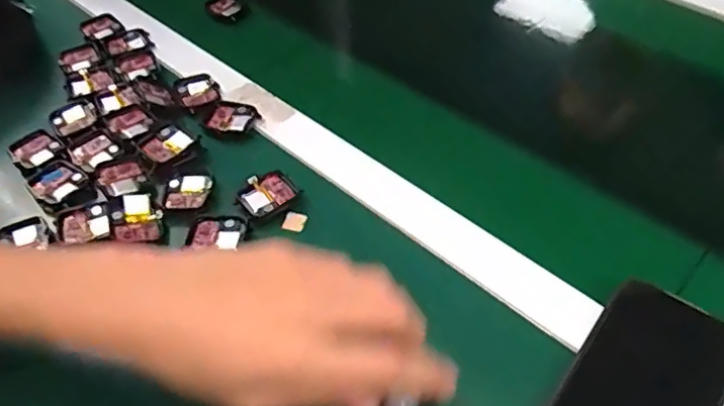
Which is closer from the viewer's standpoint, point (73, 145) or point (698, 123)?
point (73, 145)

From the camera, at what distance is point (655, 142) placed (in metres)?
1.086

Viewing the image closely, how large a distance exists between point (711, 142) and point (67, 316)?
40.97 inches

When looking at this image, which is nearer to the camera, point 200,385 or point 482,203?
point 200,385

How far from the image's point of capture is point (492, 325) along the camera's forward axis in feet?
1.335

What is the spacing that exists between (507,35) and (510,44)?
0.036 metres

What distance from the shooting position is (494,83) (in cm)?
194.1

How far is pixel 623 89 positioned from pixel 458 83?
33.91 inches

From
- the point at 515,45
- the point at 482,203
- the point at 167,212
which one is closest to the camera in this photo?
the point at 167,212

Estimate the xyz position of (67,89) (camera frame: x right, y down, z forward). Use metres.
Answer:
(-0.284, -0.109, 0.571)

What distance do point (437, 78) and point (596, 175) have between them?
815 millimetres

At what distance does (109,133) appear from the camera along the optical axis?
505 millimetres

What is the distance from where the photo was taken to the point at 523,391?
387 millimetres

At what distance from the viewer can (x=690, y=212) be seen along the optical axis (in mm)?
1078

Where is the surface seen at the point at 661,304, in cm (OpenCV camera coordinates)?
(19.2, 6.5, 37.9)

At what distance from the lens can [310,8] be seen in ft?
4.239

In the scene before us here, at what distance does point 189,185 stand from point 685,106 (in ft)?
2.936

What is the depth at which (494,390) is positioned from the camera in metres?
0.394

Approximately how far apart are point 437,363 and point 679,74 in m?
0.888

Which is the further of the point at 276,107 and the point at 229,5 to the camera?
the point at 229,5

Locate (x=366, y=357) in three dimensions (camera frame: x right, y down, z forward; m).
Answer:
(0.002, 0.077, 0.298)

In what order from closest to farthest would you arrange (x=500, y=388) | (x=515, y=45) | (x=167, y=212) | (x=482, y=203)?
(x=500, y=388) → (x=167, y=212) → (x=482, y=203) → (x=515, y=45)

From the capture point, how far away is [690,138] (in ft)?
3.399
